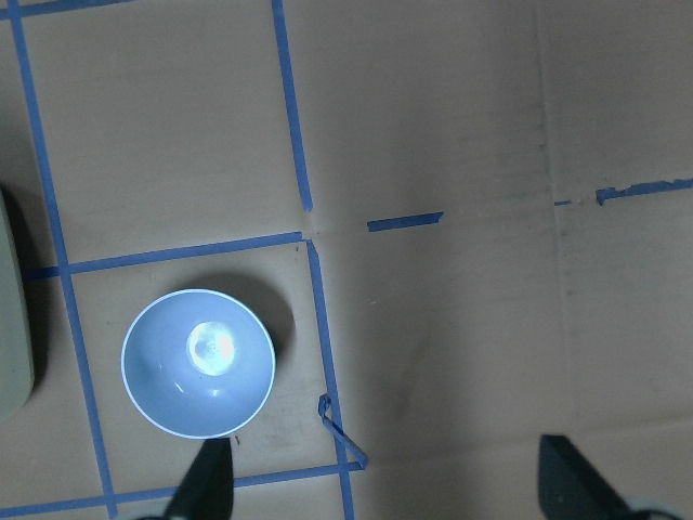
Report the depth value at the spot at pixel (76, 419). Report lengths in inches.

Depth: 19.8 in.

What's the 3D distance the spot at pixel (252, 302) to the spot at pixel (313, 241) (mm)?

Close to 86 mm.

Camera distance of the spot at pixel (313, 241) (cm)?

Maybe 48.6 cm.

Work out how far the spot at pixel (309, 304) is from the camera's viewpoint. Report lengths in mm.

The depth is 494 mm.

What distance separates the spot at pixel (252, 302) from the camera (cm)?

The depth is 49.4 cm.

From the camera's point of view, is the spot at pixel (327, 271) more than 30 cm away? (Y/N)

Y

